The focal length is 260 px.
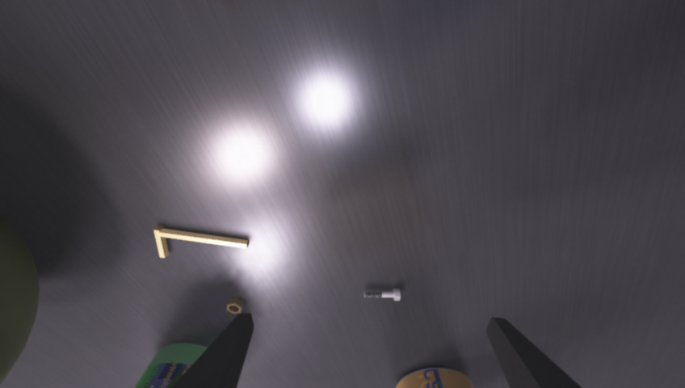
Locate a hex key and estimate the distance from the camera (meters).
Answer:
(193, 236), 0.150 meters

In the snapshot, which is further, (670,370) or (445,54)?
(670,370)

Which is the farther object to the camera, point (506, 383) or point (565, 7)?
point (506, 383)

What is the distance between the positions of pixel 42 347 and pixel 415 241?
0.32 metres

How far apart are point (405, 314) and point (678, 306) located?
0.19m

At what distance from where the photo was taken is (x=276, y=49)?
10.8 centimetres

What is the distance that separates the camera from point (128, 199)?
143mm

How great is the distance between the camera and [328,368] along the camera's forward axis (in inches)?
8.72

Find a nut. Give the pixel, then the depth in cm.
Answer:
(235, 305), 18.4 cm

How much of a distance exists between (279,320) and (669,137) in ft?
0.81

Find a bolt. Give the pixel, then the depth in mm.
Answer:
(384, 293), 170 mm

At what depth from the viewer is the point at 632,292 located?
17.2 cm

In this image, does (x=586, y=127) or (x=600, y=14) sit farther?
(x=586, y=127)

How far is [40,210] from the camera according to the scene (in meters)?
0.15

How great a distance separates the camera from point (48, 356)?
219 mm

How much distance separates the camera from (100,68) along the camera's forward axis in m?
0.11

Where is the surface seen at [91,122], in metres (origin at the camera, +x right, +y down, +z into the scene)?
(-0.120, -0.034, 0.123)

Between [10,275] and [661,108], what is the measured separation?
0.32 metres

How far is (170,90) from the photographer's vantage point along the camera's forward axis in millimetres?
116

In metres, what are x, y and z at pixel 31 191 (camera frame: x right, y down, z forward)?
(-0.172, -0.001, 0.142)
